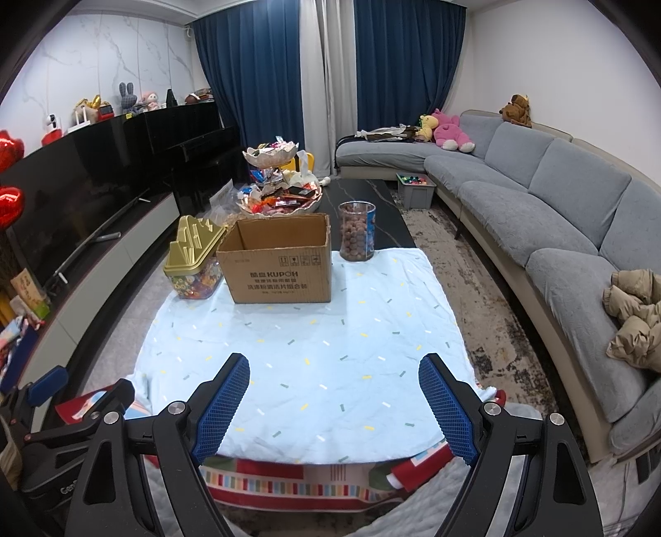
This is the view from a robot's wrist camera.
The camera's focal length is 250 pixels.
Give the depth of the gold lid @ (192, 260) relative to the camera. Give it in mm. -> 543 millimeters.
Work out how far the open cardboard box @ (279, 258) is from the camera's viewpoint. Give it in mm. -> 487 millimeters.
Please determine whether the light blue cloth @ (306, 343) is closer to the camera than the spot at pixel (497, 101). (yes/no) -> Yes.
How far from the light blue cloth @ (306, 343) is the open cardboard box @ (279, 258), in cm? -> 17.3 centimeters.
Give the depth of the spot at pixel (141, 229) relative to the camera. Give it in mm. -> 1257 millimeters.
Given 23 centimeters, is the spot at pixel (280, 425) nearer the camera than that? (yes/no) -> No.
